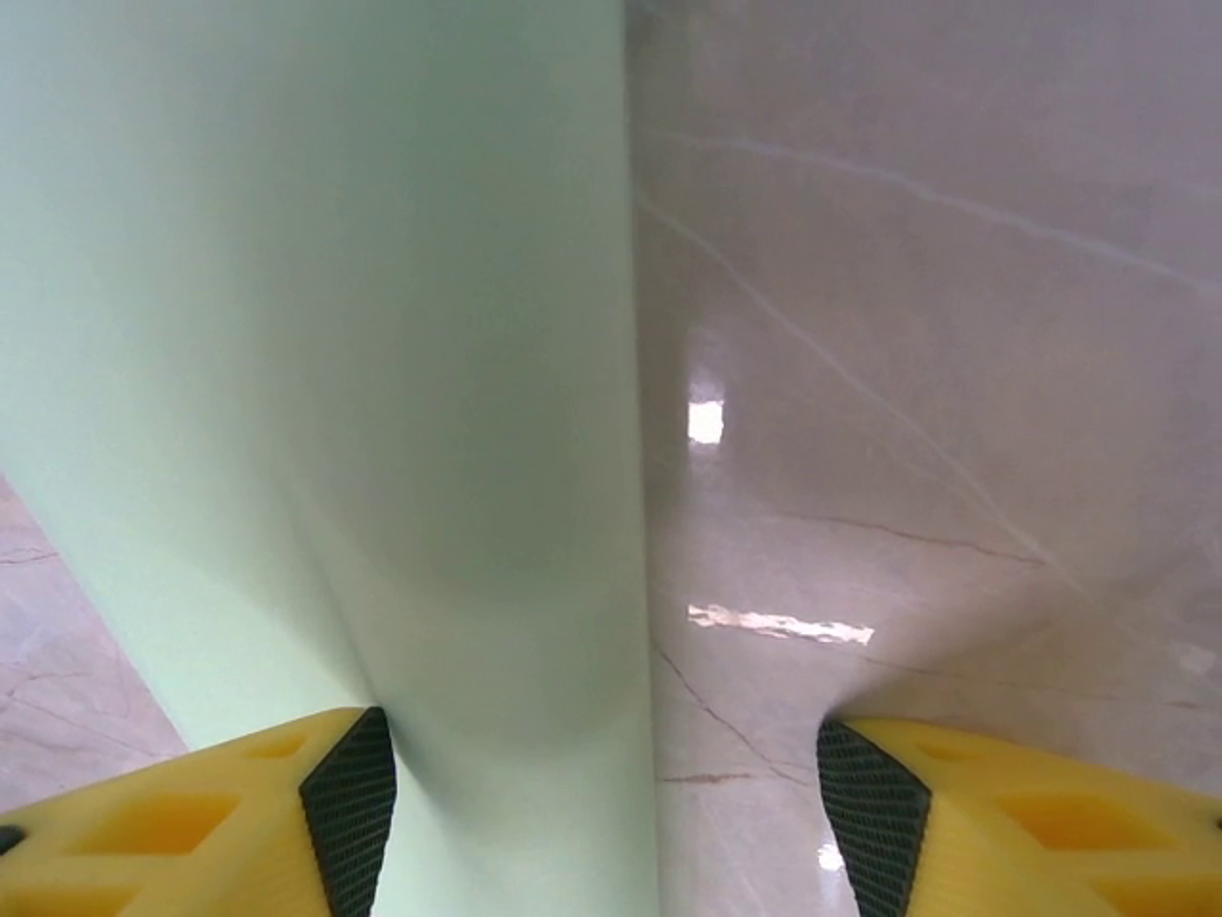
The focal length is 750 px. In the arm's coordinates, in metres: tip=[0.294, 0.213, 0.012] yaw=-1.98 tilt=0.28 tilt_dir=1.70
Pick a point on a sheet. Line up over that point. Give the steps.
Sheet: at (344, 383)
Spot straight below the gripper: (621, 715)
Offset right in the image ≈ -0.028 m
Offset up in the image ≈ 0.045 m
Image right, in the arm's axes = (cos(yaw), sin(yaw)) = (cos(-1.98), sin(-1.98)) = (-0.398, -0.917)
Image up, in the arm's axes = (-sin(yaw), cos(yaw)) = (0.917, -0.398)
Move = offset right × image right + offset up × image up = -0.028 × (-0.398, -0.917) + 0.045 × (0.917, -0.398) = (0.052, 0.008) m
New position = tip + move = (0.294, 0.213) + (0.052, 0.008) = (0.346, 0.221) m
Distance to move = √(0.052² + 0.008²) = 0.053 m
Lined up before moving (within 0.02 m)? 0.053 ≥ 0.02, so no
